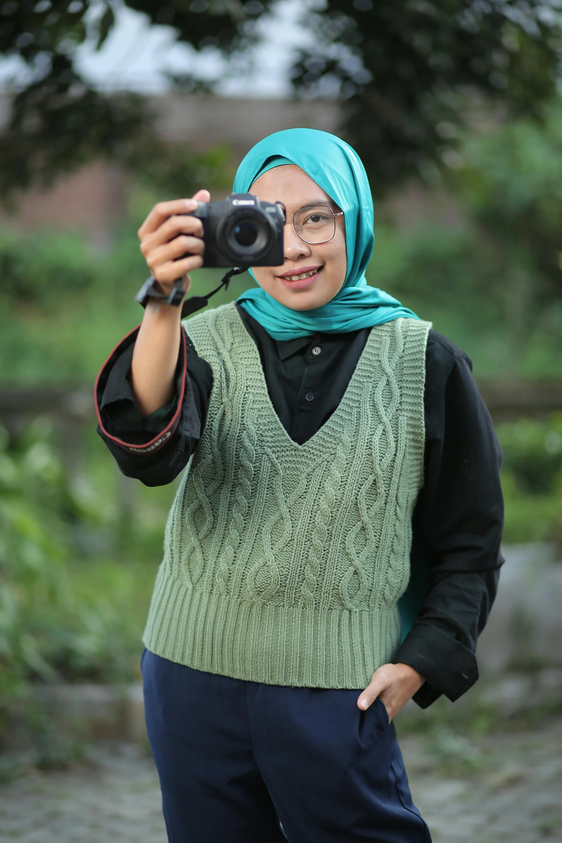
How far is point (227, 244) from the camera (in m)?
2.55
